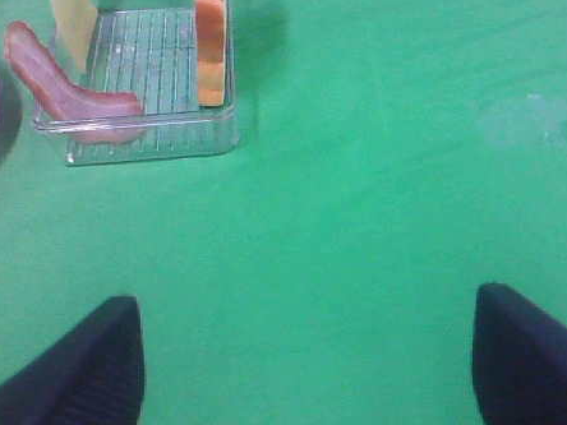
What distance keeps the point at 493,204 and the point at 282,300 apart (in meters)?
0.156

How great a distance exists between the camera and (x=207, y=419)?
13.92 inches

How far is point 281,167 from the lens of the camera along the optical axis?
449 mm

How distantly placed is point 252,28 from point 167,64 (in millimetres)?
80

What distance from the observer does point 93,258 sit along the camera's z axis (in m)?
0.413

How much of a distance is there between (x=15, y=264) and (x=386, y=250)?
0.768ft

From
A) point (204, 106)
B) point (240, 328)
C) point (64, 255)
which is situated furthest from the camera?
point (204, 106)

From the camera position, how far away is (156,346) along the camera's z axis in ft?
1.240

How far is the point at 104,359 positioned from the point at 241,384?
10.77 inches

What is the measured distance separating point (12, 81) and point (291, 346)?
0.315 m

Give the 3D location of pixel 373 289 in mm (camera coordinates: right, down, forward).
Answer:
(55, 47, 393)

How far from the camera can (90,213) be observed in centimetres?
43.4

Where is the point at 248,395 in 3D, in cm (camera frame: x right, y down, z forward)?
(-1.9, 10.0, 36.0)

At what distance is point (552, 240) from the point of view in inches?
16.04

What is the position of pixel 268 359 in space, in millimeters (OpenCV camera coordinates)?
(-8, 83, 371)

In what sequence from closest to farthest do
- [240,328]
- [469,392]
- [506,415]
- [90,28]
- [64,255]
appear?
[506,415]
[469,392]
[240,328]
[64,255]
[90,28]

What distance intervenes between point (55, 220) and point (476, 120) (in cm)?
30.6

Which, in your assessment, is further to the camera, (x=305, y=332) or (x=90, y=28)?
(x=90, y=28)

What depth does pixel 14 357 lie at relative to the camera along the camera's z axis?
14.88 inches

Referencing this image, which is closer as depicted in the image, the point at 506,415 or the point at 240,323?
the point at 506,415

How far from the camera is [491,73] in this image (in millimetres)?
497

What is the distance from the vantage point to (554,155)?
0.447 metres

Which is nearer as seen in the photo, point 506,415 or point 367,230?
point 506,415
